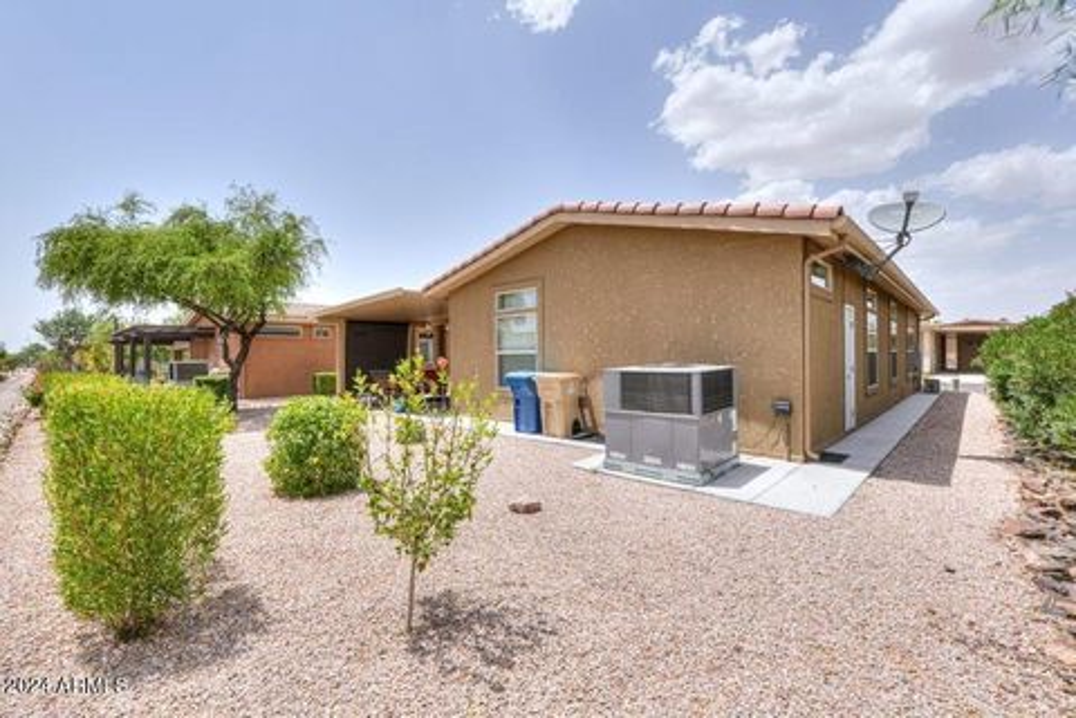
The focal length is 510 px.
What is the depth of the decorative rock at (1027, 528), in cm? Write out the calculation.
Opposite edges: (1003, 525), (1046, 533)
True size ≈ 38.7 cm
Size in pixels = √((1046 − 1003)² + (533 − 525)²) = 44 px
Depth = focal length × true size / size in pixels = 510 × 38.7 / 44 = 448.6 cm
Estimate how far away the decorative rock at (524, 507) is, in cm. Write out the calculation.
Opposite edges: (508, 507), (542, 507)
True size ≈ 34.5 cm
Size in pixels = 542 − 508 = 34 px
Depth = focal length × true size / size in pixels = 510 × 34.5 / 34 = 517.5 cm
